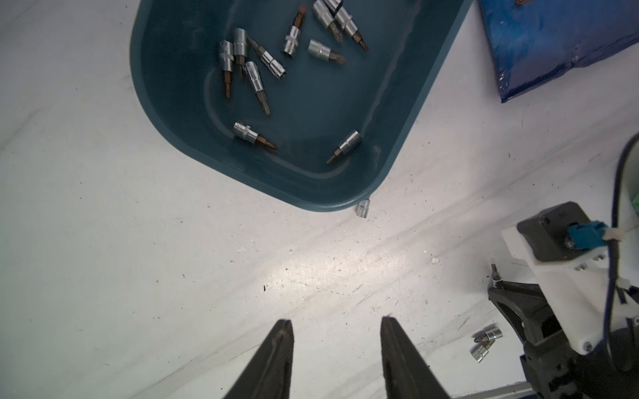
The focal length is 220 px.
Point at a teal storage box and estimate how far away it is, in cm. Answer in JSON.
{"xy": [327, 98], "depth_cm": 19.6}
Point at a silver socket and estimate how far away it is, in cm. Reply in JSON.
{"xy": [243, 130], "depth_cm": 18.6}
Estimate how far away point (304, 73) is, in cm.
18.9
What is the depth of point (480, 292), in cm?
26.1
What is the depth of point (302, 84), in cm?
19.1
